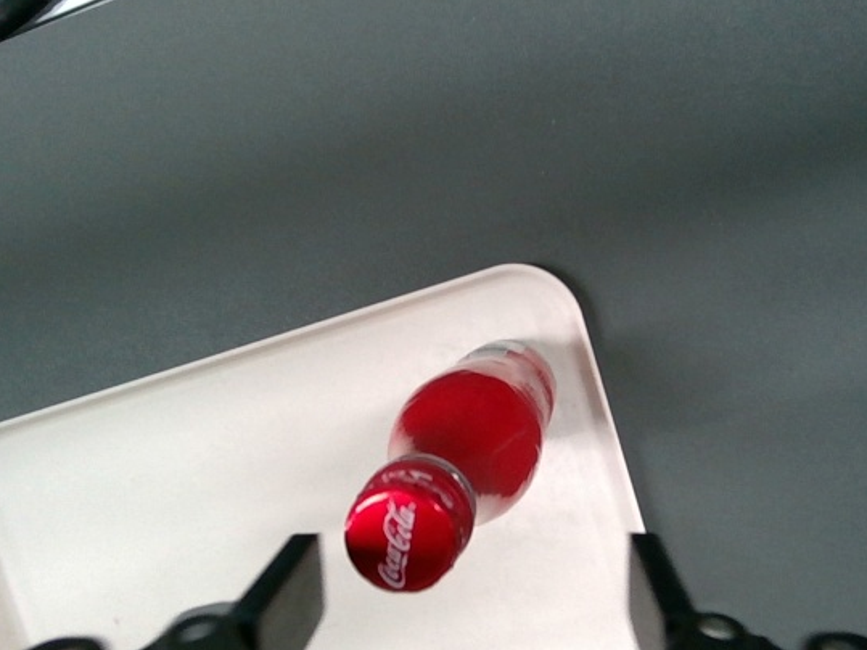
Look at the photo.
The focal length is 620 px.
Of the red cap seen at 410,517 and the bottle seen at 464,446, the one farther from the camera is the bottle.
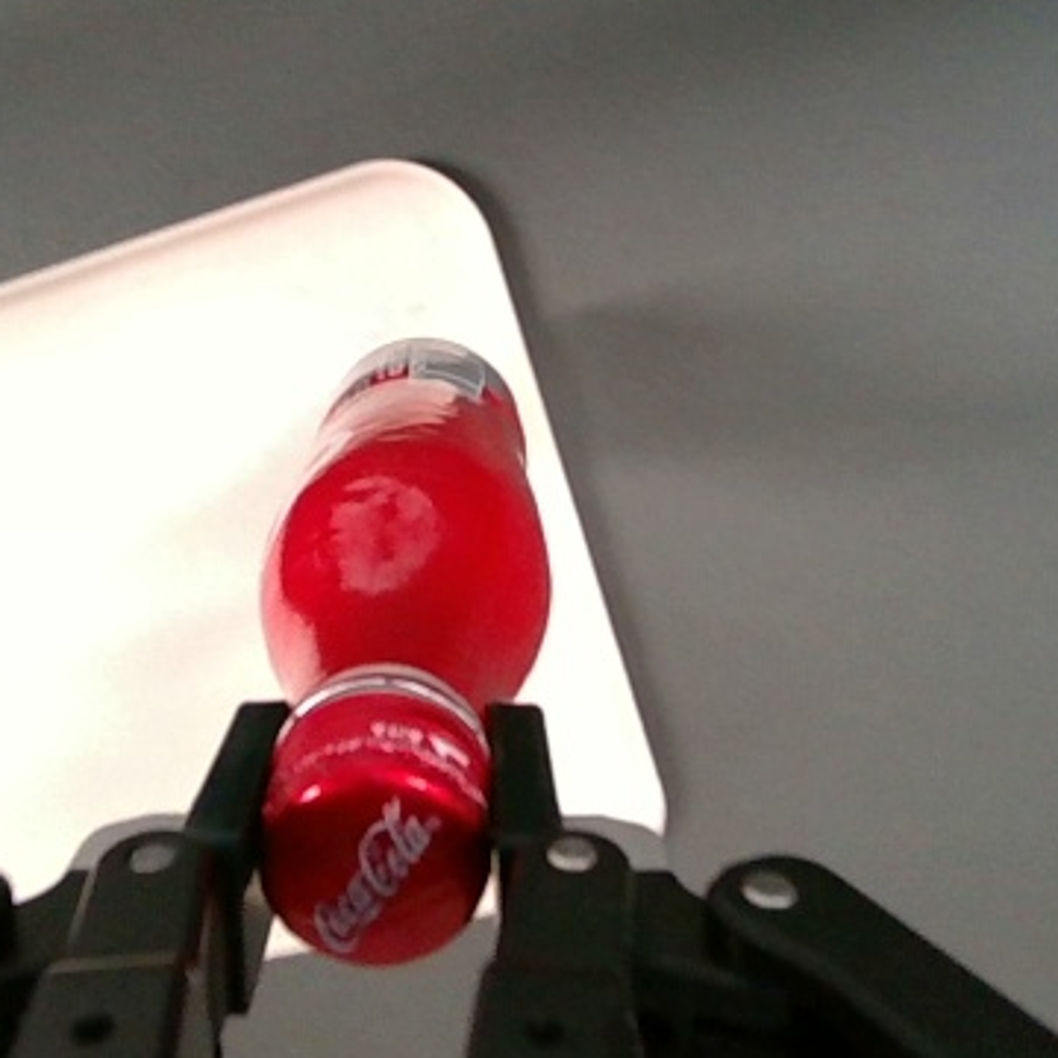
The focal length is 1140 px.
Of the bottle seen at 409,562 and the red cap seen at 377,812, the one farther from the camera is the bottle.
